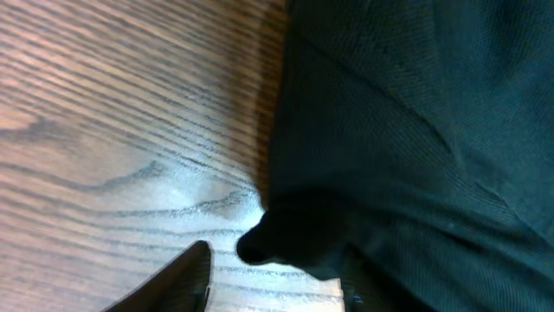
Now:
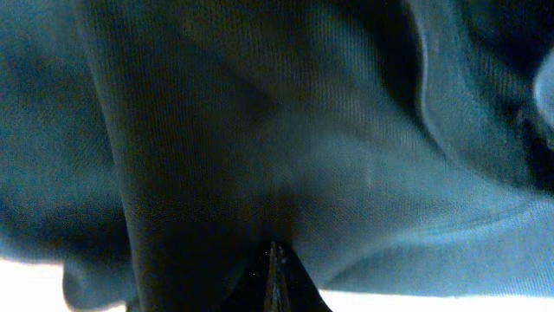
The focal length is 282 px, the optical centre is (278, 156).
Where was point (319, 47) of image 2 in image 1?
out of view
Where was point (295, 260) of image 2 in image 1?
on the gripper
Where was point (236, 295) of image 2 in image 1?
on the gripper
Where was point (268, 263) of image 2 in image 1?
on the gripper
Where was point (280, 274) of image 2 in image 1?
on the gripper
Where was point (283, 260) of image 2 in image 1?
on the gripper
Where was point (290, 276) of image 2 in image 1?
on the gripper
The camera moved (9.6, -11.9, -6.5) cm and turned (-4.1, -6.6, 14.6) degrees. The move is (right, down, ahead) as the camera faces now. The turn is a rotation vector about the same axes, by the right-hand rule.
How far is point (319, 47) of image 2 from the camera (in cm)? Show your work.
Match in image 1: out of view, so can't triangulate
Estimated depth: about 8.1 cm
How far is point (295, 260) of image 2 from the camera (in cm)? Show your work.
Match in image 1: it moves with the camera, so can't triangulate
Estimated depth: about 7.8 cm
